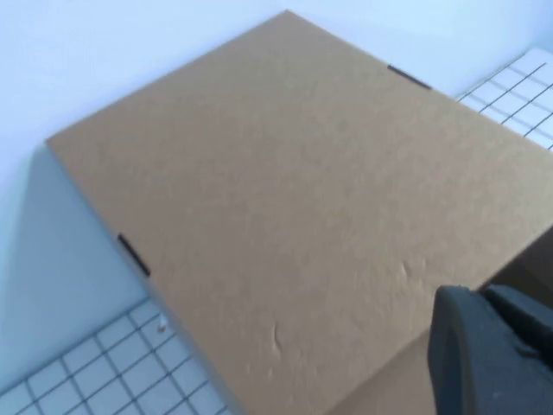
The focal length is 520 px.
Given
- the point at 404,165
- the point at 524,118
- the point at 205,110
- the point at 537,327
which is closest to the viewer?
the point at 537,327

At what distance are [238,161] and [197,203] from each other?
0.04m

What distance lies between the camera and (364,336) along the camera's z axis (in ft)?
0.95

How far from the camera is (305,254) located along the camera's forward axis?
1.066ft

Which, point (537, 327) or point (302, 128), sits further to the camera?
point (302, 128)

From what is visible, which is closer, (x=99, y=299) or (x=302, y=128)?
(x=302, y=128)

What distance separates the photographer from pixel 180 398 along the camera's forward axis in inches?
24.76

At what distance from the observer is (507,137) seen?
36.6 centimetres

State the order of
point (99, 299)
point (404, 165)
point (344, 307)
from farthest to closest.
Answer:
point (99, 299)
point (404, 165)
point (344, 307)

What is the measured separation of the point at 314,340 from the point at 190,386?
0.39 metres

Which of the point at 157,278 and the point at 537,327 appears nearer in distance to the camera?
the point at 537,327

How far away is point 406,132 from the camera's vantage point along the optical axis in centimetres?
38.0

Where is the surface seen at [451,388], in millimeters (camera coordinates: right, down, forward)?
(33, 34, 101)

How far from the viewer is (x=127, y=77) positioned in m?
0.48

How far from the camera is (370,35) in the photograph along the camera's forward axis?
64.2cm

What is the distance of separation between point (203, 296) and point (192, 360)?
36.4 centimetres

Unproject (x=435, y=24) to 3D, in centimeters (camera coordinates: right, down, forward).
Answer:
(20.8, -24.9, 70.3)

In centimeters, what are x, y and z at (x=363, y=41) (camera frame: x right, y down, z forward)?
(10.3, -20.8, 64.3)

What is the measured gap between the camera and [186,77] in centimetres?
47.6

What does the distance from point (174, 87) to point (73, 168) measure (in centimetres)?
11.3

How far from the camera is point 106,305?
673 mm

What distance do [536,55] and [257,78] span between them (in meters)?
0.65

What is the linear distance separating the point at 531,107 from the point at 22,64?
711mm
